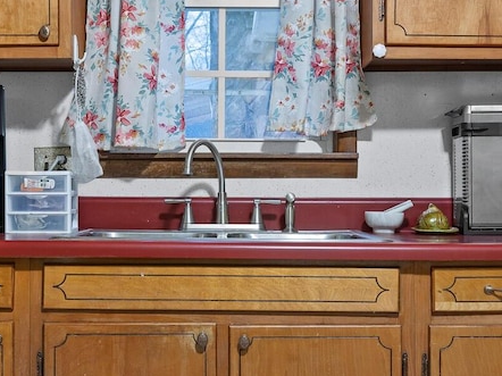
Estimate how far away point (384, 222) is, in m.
2.51
